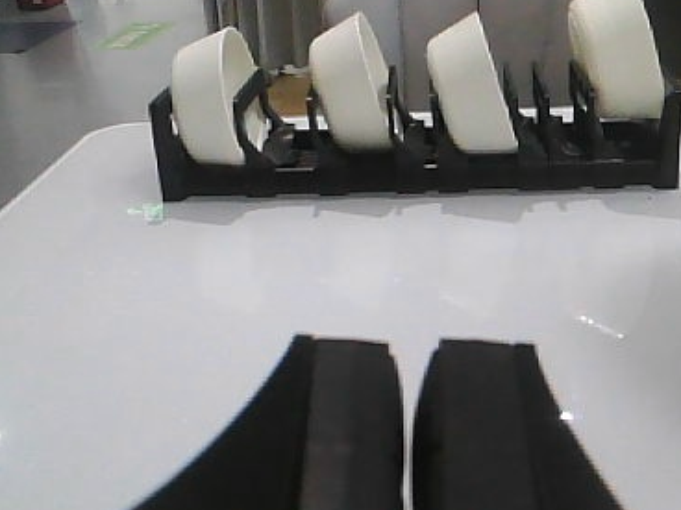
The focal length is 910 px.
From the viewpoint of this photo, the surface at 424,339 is 50.6 cm away.
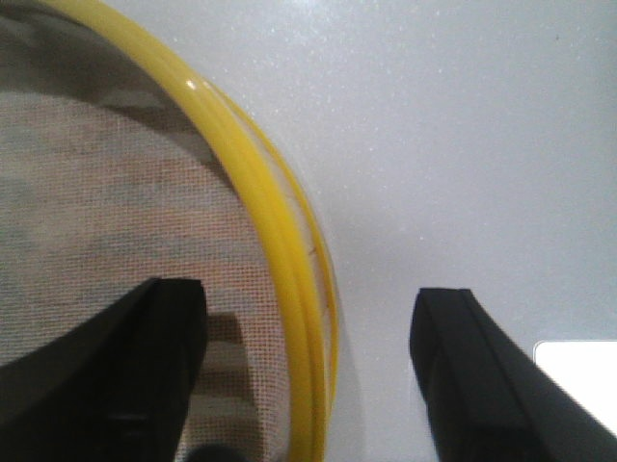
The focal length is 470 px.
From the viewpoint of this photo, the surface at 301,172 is 16.8 cm away.
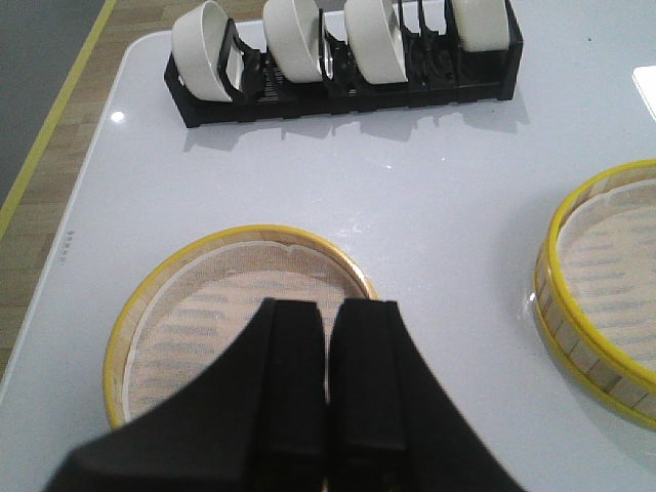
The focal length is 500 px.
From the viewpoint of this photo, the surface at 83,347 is 47.2 cm away.
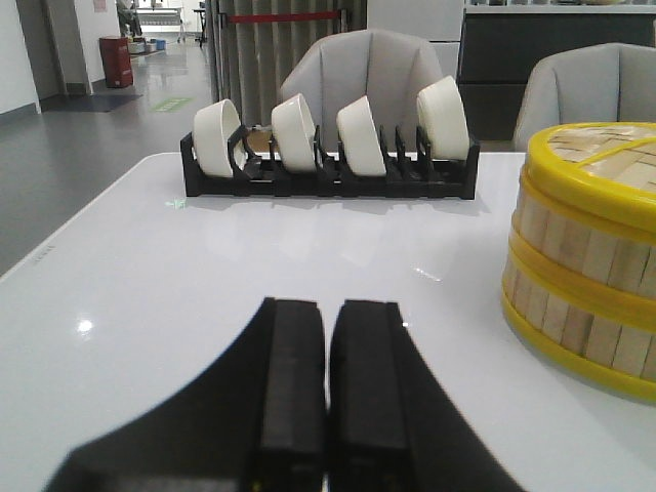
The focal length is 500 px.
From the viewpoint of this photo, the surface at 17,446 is 31.2 cm away.
